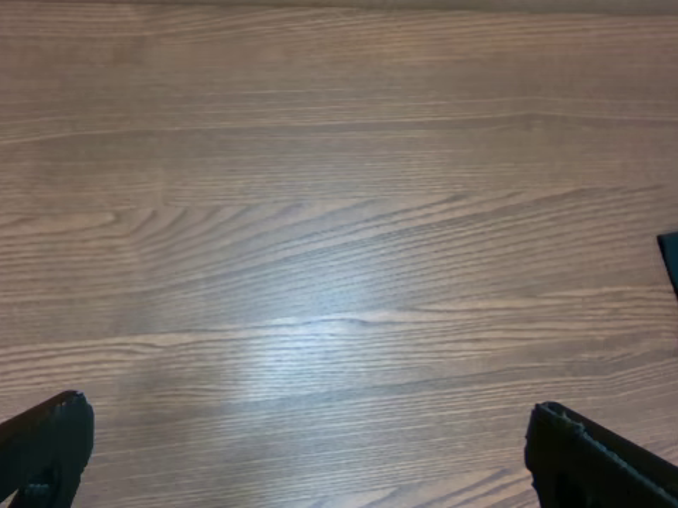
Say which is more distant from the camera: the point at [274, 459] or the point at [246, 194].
the point at [246, 194]
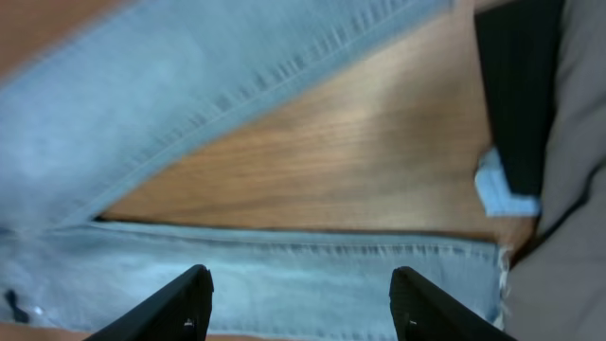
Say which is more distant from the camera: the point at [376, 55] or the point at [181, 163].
the point at [181, 163]
